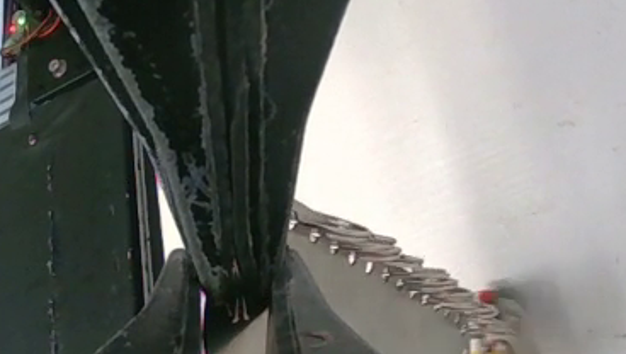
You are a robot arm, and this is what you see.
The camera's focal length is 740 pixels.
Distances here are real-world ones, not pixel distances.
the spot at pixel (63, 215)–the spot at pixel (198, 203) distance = 39 centimeters
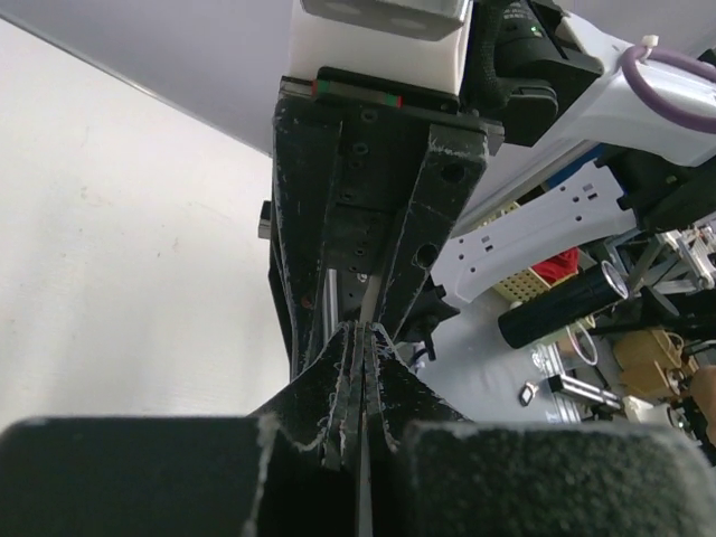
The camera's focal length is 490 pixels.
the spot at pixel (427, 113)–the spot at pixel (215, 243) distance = 41 centimeters
